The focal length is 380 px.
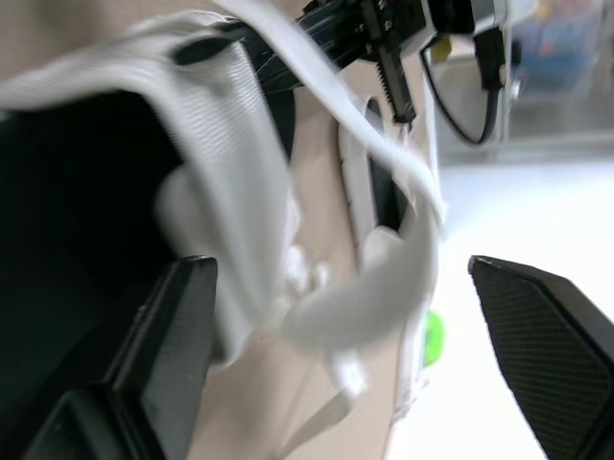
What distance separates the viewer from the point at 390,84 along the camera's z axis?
8.05 inches

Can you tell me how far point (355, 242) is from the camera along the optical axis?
38.2 centimetres

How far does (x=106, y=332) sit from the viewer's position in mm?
60

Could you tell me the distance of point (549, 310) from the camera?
68mm

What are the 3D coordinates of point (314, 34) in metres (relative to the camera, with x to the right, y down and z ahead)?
(0.003, -0.094, 0.174)

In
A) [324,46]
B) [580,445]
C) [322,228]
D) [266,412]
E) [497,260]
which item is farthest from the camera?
[322,228]

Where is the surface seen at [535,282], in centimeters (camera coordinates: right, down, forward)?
(4.6, 1.0, 7.5)

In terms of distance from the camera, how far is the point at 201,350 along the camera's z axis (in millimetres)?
81

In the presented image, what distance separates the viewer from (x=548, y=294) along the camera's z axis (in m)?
0.070

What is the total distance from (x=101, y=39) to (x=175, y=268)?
92mm

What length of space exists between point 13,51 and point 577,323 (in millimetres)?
150

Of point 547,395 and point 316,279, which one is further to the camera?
point 316,279

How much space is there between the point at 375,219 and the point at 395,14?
201 millimetres

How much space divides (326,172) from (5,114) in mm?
237

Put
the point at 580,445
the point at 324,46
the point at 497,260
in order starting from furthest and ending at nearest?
the point at 324,46, the point at 497,260, the point at 580,445

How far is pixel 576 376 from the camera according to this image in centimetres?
6.2

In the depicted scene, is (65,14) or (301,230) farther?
(301,230)

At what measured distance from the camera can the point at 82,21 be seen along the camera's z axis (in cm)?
11.8

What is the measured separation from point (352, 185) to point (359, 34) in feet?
0.536

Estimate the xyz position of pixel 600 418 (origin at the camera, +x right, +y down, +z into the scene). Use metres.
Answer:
(0.046, 0.029, 0.058)

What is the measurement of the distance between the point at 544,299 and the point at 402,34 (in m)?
0.165

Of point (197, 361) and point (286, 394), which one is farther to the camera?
point (286, 394)

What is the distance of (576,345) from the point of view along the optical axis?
62 mm
